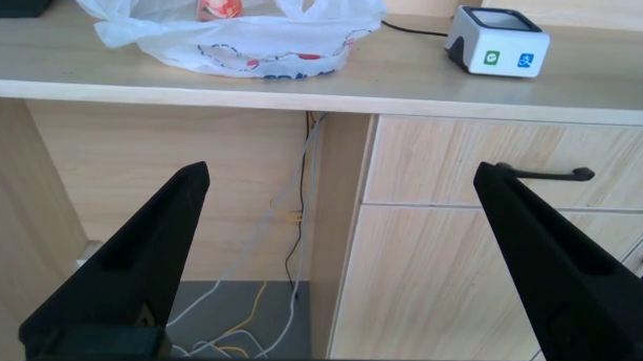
Compare pixel 400,235 with pixel 298,48: which one is closer to the camera?
=> pixel 298,48
I want to know how far pixel 457,202 is from the camera. In m, please.
=> 0.472 meters
what is distance between pixel 211,24 and pixel 373,345
In m, please.
=> 0.630 meters
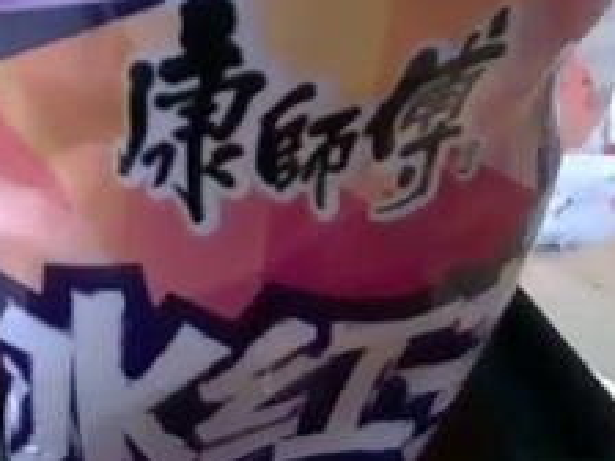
Compare pixel 572,391 with pixel 577,294: which one is closer to the camera?
=> pixel 572,391
I want to know how far pixel 424,341 is from the camera. In m, please.
=> 0.077 meters
what is distance between pixel 361,69 and pixel 577,294
In m, please.
=> 0.519 meters
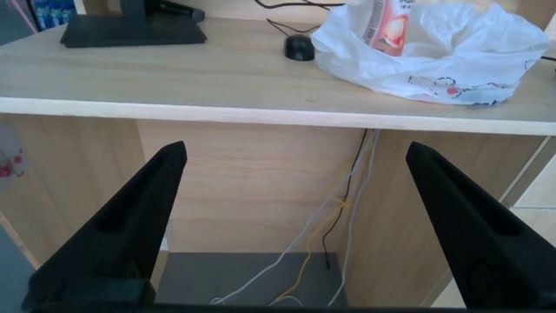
Compare pixel 476,95 with pixel 130,99: which one is closer to the camera?
=> pixel 130,99
I want to know how far pixel 401,69 is from the camera. In m, please.
=> 0.314 meters
what is distance between pixel 401,69 and pixel 196,44
In m, please.
=> 0.364 meters
